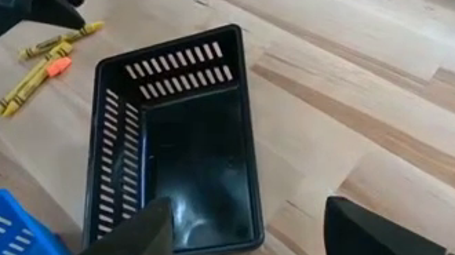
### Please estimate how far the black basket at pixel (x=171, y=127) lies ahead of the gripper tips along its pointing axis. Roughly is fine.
24 centimeters.

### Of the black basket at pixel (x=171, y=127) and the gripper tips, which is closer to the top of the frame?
The black basket at pixel (x=171, y=127).

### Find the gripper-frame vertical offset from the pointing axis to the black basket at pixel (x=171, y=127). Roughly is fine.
Down by 6 centimeters.

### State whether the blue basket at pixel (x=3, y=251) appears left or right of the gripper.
Left.

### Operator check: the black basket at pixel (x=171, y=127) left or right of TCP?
Left.

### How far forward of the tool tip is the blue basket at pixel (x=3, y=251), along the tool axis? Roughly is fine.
18 centimeters.

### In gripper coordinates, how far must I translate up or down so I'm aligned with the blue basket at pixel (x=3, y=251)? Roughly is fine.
Down by 14 centimeters.

